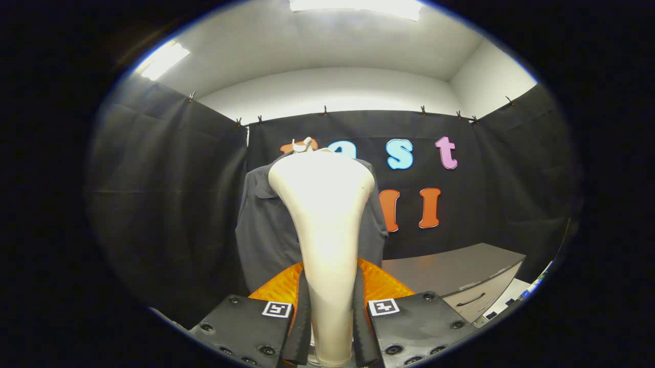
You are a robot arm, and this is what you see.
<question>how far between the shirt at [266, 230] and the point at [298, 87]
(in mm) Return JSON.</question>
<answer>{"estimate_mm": 2208}</answer>
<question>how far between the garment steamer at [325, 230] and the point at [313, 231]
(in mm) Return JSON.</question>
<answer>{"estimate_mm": 9}</answer>
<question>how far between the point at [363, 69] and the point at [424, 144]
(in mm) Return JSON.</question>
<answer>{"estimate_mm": 1727}</answer>
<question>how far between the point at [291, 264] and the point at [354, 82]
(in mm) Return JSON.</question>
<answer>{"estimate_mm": 2311}</answer>
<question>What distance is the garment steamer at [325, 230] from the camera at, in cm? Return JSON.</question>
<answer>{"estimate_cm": 11.5}</answer>
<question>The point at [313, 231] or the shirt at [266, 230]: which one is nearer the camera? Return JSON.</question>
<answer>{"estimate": "point at [313, 231]"}</answer>
